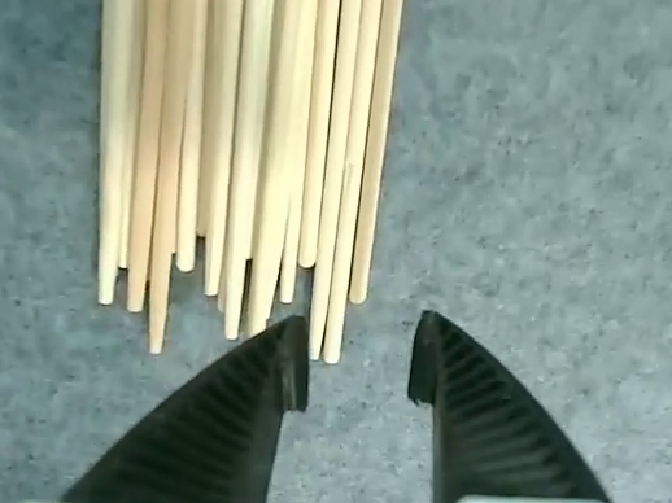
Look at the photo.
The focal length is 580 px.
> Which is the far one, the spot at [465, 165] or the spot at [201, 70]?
spot at [465, 165]
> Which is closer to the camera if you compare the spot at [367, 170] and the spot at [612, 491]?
spot at [367, 170]
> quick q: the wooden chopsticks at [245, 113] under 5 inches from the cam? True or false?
false
